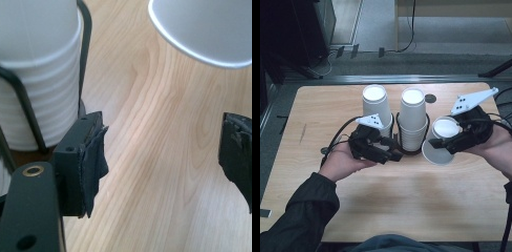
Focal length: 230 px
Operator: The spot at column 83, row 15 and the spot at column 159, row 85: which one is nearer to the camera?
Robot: spot at column 83, row 15
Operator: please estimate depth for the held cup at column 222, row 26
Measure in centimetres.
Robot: 12.8
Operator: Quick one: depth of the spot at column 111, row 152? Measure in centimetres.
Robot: 25.4
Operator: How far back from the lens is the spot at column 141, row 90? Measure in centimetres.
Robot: 31.2
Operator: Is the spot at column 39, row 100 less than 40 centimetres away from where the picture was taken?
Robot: Yes.
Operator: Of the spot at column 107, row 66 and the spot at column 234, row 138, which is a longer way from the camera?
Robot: spot at column 107, row 66
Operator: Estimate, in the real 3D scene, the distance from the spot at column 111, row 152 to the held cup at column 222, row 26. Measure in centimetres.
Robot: 16.9
